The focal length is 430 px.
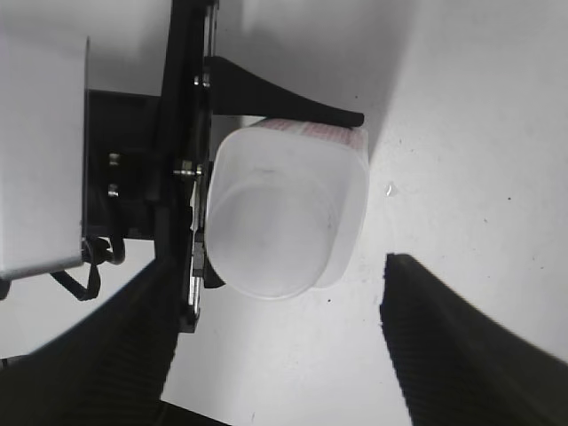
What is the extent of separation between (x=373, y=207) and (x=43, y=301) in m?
0.258

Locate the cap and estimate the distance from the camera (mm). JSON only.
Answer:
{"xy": [271, 233], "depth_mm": 129}

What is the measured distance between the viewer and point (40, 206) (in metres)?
0.122

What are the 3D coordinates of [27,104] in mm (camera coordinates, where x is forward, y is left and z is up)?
(116, 68, 24)

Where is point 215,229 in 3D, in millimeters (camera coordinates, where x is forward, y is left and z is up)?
(133, 22, -10)

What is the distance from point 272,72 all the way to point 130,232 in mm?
112

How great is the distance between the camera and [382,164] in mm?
238

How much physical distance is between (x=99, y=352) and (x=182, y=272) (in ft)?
0.454

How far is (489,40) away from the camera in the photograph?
20.7 centimetres

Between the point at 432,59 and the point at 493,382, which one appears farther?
the point at 432,59

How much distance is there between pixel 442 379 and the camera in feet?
0.273

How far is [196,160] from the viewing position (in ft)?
0.600

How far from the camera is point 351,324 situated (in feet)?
0.908

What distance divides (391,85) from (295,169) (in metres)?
0.107

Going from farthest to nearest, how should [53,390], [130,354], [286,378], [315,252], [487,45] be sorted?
[286,378]
[487,45]
[315,252]
[130,354]
[53,390]

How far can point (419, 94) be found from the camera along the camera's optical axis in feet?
0.728

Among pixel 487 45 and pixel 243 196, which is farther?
pixel 487 45

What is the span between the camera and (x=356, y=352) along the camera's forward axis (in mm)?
283
